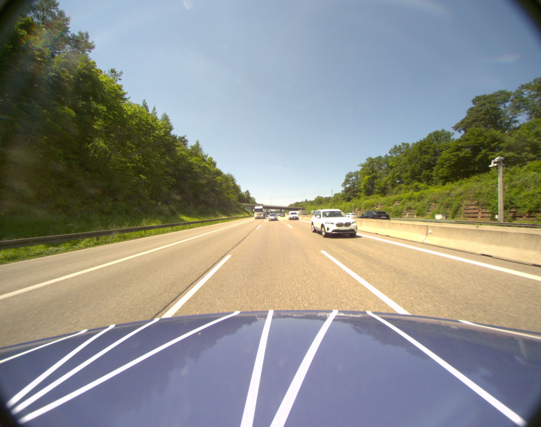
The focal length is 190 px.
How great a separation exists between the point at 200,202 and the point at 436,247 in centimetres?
4610

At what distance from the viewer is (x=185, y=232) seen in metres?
17.7

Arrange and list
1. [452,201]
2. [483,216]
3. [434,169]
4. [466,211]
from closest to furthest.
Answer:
[483,216]
[466,211]
[452,201]
[434,169]

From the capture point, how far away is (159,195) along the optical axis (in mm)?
32929

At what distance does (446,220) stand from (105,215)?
4627 centimetres

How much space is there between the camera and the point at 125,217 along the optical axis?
17497mm

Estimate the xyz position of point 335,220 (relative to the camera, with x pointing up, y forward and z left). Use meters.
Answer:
(-0.31, 12.43, -4.15)

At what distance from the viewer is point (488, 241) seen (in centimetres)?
581

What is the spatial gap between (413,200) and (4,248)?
52452 mm

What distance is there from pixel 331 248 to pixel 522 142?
5658 cm

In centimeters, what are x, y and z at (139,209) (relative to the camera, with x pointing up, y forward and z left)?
(71, 2278, 1579)

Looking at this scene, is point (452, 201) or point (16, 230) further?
point (452, 201)

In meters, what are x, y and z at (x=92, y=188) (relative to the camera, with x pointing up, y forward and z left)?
(3.02, 21.02, 19.77)

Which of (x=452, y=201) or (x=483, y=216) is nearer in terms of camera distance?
(x=483, y=216)

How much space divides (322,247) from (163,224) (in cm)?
1851

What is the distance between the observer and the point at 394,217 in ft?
57.3

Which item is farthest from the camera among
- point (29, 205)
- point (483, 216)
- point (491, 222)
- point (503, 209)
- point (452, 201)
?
point (452, 201)

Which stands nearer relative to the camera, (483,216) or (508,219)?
(508,219)

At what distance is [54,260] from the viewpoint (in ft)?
24.8

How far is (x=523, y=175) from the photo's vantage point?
77.4 feet

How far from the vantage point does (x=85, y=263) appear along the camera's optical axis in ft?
22.8

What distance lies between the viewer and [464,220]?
94.8 feet

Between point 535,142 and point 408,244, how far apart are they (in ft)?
169
